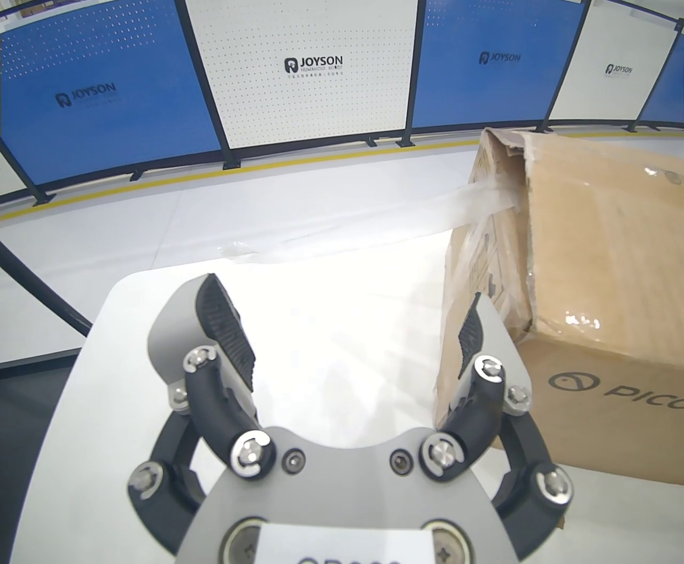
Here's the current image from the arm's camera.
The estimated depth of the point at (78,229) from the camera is 1.50 m.
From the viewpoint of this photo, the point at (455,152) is 2.14 m away.
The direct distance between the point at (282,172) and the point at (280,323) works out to 1.92 m.
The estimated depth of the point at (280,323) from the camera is 0.29 m.
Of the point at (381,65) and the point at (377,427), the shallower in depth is the point at (377,427).
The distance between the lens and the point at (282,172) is 1.94 m.
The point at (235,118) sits 1.81 m from the camera.
